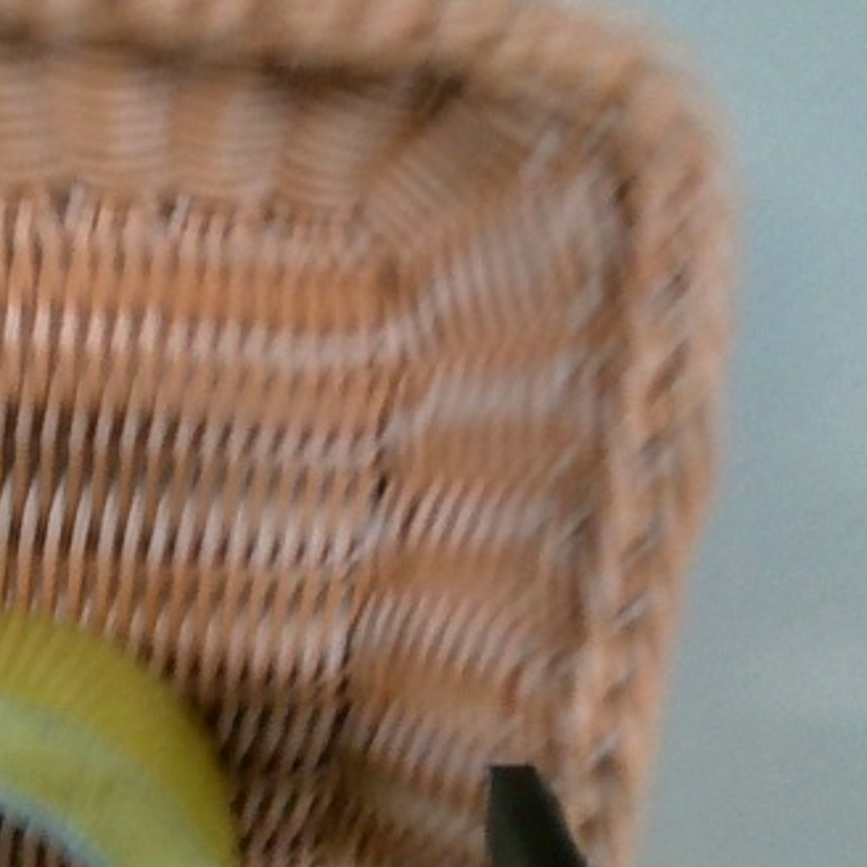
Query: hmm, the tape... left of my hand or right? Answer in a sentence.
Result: The tape lies to the gripper's left.
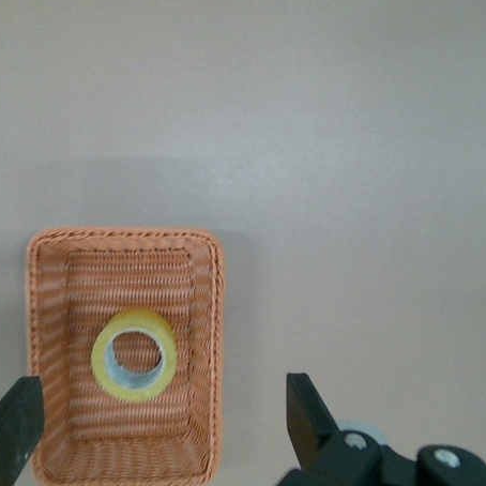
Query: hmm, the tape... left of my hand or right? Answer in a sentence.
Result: The tape lies to the gripper's left.
